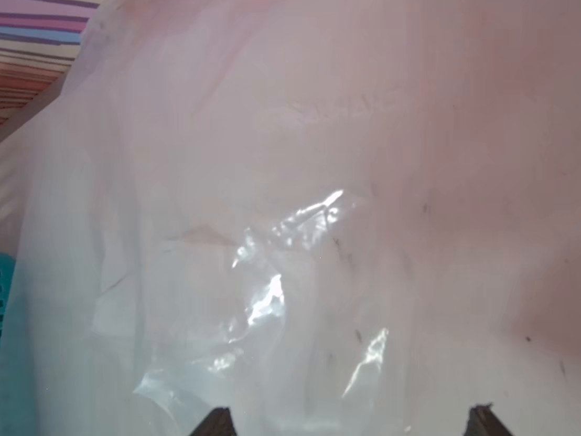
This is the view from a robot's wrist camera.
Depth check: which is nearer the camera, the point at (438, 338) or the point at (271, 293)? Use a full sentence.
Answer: The nearer to the camera, of the point at (438, 338) and the point at (271, 293), is the point at (438, 338).
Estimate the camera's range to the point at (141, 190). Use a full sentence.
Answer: Measured from the camera, the point at (141, 190) is 23.7 centimetres away.
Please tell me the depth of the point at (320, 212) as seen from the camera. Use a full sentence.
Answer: From where the picture was taken, the point at (320, 212) is about 15.4 centimetres away.
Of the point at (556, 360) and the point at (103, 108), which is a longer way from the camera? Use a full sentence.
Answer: As for the point at (556, 360) and the point at (103, 108), the farther away is the point at (103, 108).
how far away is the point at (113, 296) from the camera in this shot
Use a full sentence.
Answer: Judging by eye, the point at (113, 296) is 24.8 centimetres from the camera.
